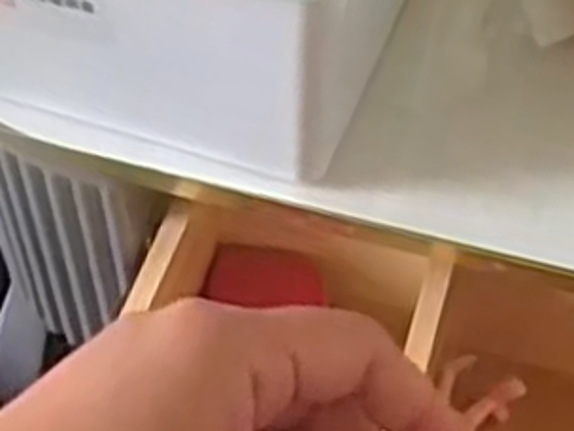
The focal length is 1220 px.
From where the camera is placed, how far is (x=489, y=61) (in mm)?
434

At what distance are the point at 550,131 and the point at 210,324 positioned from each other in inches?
7.78

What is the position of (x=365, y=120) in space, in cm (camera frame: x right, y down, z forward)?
(2.6, -3.2, 41.1)

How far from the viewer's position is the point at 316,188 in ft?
1.293

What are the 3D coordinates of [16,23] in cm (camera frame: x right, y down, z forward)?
(-8.5, -6.0, 38.0)

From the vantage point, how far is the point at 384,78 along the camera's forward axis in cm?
42.2

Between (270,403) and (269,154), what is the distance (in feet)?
0.435

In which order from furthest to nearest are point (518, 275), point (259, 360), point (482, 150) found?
point (518, 275), point (482, 150), point (259, 360)

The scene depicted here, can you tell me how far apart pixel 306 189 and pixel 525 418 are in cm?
15.1

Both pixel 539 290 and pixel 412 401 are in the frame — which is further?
pixel 539 290

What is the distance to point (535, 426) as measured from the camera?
48.3 cm

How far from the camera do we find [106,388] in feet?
0.823

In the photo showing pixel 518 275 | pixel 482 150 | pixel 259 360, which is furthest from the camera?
pixel 518 275

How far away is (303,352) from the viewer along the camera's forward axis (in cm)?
27.3

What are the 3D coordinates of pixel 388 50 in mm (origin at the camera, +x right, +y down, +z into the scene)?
(36, -58, 429)

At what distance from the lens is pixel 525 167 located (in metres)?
0.410

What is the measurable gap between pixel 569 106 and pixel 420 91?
0.053 meters

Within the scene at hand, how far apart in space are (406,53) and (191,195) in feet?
0.313

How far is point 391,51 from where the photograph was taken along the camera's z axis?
42.9 cm

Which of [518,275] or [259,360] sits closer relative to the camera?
[259,360]

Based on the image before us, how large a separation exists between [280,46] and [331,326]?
0.097m

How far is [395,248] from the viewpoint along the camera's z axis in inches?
18.78
